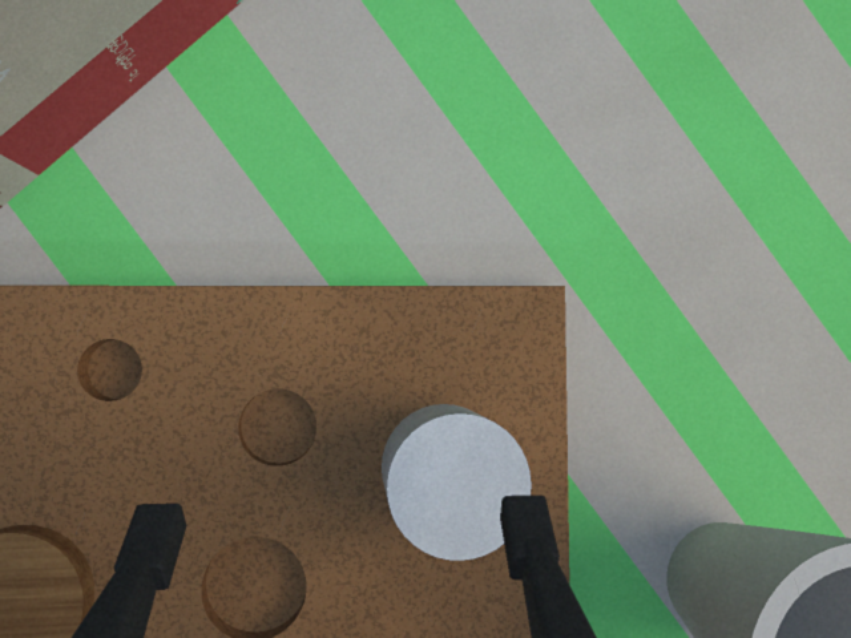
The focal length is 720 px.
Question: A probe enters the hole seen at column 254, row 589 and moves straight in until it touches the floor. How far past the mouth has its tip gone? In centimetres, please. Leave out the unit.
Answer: 0.7

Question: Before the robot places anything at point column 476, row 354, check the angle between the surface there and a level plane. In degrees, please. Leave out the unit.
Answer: 0

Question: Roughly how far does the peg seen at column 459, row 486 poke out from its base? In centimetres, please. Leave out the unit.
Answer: 3.0

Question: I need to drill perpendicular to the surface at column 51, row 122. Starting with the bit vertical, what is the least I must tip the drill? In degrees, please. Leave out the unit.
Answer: 90

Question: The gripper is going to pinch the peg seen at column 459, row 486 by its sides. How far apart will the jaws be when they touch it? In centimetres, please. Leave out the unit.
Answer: 3.5

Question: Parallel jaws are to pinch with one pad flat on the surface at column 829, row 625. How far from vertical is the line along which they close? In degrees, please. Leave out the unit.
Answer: 80

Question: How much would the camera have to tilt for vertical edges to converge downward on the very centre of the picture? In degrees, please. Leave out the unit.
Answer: 6

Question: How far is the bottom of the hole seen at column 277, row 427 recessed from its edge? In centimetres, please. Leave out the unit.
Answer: 0.5

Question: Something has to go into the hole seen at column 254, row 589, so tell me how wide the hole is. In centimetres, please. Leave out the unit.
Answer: 2.8

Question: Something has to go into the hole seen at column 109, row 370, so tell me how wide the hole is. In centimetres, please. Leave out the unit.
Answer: 1.7

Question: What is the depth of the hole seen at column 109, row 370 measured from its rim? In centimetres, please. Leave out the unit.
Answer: 0.8

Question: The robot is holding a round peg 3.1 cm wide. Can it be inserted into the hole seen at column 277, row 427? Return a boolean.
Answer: false

